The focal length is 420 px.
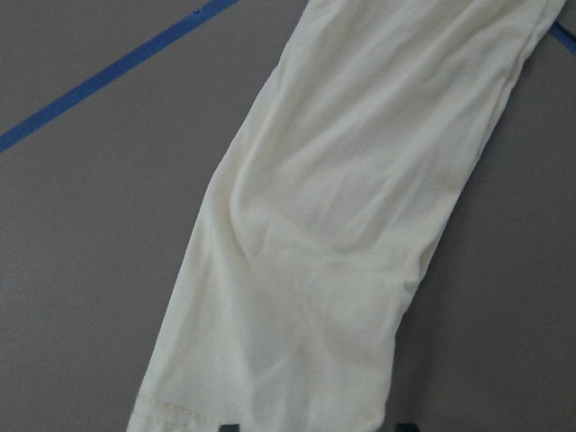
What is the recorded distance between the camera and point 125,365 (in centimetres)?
18.5

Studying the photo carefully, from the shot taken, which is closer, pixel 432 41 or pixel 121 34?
pixel 432 41

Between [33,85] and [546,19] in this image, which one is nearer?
[546,19]

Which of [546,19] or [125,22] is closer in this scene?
[546,19]

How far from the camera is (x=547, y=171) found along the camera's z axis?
0.600 feet

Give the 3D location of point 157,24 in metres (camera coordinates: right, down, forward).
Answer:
(-0.073, -0.108, 0.232)

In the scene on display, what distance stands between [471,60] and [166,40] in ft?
0.515

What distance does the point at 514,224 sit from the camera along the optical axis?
0.587ft

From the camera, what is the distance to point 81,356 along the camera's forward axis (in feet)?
0.619

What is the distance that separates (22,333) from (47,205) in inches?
2.46

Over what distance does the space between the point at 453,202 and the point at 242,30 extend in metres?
0.141

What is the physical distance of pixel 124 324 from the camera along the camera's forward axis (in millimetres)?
190

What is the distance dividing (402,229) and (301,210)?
0.044 m

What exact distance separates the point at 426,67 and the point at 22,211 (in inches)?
8.29

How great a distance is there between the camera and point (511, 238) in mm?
178

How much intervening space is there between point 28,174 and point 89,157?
0.113 ft

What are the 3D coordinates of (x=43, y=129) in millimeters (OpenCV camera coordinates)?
(-131, -48, 224)

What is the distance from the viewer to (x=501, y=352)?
0.547 ft

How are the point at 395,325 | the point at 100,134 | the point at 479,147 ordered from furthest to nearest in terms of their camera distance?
1. the point at 100,134
2. the point at 479,147
3. the point at 395,325

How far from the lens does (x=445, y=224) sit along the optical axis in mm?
178

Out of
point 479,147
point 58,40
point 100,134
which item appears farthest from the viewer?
point 58,40

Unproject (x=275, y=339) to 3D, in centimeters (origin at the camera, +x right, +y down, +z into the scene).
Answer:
(-0.5, 5.0, 17.3)

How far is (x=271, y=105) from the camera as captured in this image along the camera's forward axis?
20.1 cm
